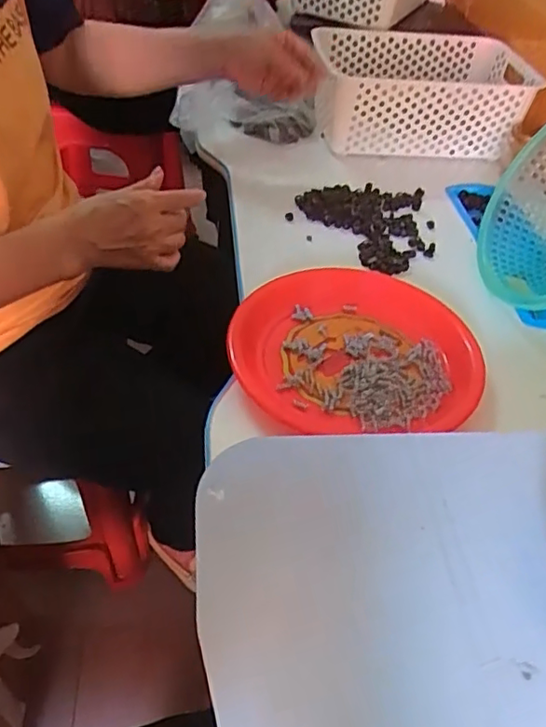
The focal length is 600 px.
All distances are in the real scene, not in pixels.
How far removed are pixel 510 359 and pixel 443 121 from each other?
1.270 ft

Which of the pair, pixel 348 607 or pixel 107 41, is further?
pixel 107 41

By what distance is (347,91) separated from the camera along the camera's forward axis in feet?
2.422

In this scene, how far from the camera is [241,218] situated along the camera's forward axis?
718mm

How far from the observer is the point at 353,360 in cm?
54.9

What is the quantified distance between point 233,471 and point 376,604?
0.117 metres

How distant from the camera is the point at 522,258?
682 mm

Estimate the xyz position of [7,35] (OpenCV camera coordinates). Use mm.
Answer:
(-258, -319, 585)

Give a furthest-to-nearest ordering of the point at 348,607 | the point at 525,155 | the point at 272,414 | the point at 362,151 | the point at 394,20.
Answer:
the point at 394,20
the point at 362,151
the point at 525,155
the point at 272,414
the point at 348,607

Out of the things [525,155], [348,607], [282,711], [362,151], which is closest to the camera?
[282,711]

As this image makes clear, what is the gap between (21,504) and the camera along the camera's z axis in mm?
1154

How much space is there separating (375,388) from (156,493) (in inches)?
21.60

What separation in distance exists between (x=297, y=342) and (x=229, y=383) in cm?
8.1

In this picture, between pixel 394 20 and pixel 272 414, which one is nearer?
pixel 272 414

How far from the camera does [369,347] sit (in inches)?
22.20

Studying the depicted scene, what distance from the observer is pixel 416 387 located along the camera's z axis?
0.536 meters

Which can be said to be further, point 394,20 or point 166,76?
point 394,20

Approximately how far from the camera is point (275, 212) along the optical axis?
718 millimetres

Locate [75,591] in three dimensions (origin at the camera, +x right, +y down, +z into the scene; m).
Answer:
(-0.322, 0.371, 0.956)

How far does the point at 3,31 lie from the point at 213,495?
0.508 m

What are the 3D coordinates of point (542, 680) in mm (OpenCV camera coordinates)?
(144, 170, 317)

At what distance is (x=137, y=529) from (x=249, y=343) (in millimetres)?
568

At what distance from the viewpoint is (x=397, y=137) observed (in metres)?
0.812
